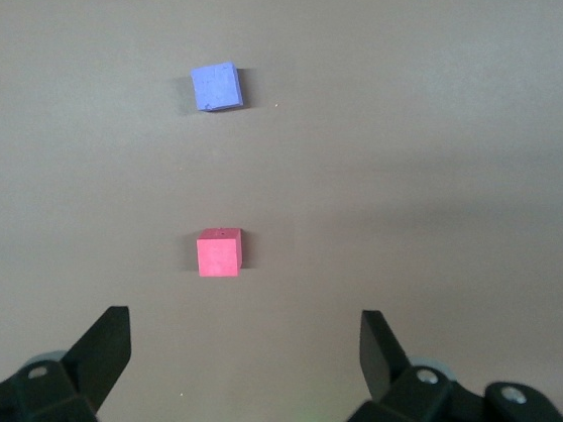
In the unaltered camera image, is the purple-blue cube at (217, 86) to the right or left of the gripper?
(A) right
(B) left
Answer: (B)
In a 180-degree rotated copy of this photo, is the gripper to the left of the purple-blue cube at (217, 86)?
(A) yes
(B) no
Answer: (A)
